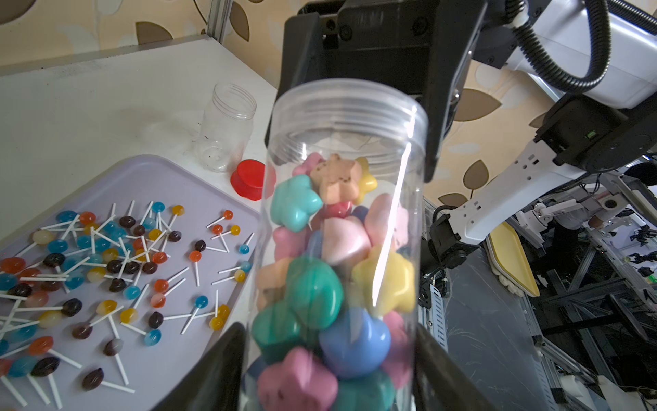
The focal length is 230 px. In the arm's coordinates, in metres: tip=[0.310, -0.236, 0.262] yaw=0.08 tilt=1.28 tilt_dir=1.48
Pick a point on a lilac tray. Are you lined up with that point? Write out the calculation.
Lilac tray: pixel (144, 178)
Going straight down, the gripper lands at: (328, 334)
Gap right in the picture ~ -0.178 m
Gap up in the picture ~ 0.229 m
Picture right, in the arm's axes = (cos(yaw), sin(yaw)) = (cos(0.08), sin(0.08)) = (0.997, 0.080)
Picture up, in the arm's axes = (-sin(yaw), cos(yaw)) = (-0.080, 0.997)
Move = gap right * picture right + gap up * picture up = -0.178 * (0.997, 0.080) + 0.229 * (-0.080, 0.997) = (-0.196, 0.214) m
Target = tip + move = (0.310, -0.236) + (-0.196, 0.214) = (0.114, -0.022) m
Distance to move = sqrt((-0.196)**2 + 0.214**2) = 0.290 m
Lined up (within 0.02 m)? 0.290 >= 0.02, so no
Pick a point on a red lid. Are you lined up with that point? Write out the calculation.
Red lid: pixel (247, 177)
Going straight down, the gripper lands at: (328, 334)
Gap right in the picture ~ -0.047 m
Gap up in the picture ~ 0.283 m
Picture right, in the arm's axes = (cos(yaw), sin(yaw)) = (cos(0.08), sin(0.08)) = (0.997, 0.080)
Picture up, in the arm's axes = (-sin(yaw), cos(yaw)) = (-0.080, 0.997)
Move = gap right * picture right + gap up * picture up = -0.047 * (0.997, 0.080) + 0.283 * (-0.080, 0.997) = (-0.069, 0.278) m
Target = tip + move = (0.310, -0.236) + (-0.069, 0.278) = (0.241, 0.042) m
Distance to move = sqrt((-0.069)**2 + 0.278**2) = 0.286 m
Lined up (within 0.02 m)? 0.286 >= 0.02, so no
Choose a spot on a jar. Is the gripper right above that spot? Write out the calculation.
Jar: pixel (227, 126)
Going straight down, the gripper lands at: (328, 334)
Gap right in the picture ~ -0.099 m
Gap up in the picture ~ 0.291 m
Picture right, in the arm's axes = (cos(yaw), sin(yaw)) = (cos(0.08), sin(0.08)) = (0.997, 0.080)
Picture up, in the arm's axes = (-sin(yaw), cos(yaw)) = (-0.080, 0.997)
Move = gap right * picture right + gap up * picture up = -0.099 * (0.997, 0.080) + 0.291 * (-0.080, 0.997) = (-0.122, 0.282) m
Target = tip + move = (0.310, -0.236) + (-0.122, 0.282) = (0.188, 0.046) m
Distance to move = sqrt((-0.122)**2 + 0.282**2) = 0.307 m
Lined up (within 0.02 m)? 0.307 >= 0.02, so no
